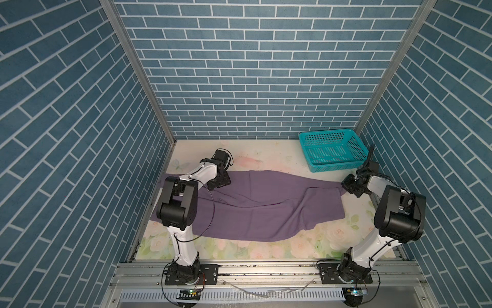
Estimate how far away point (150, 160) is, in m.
1.019
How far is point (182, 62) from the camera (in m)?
0.886
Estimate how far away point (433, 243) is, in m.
0.712
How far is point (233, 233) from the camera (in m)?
0.855
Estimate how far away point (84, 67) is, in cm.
62.0
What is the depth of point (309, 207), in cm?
93.1
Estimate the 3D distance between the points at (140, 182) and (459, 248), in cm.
128.1
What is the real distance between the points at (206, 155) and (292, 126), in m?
0.563
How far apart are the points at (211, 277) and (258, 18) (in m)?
1.040
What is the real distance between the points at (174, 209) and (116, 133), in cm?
48.3
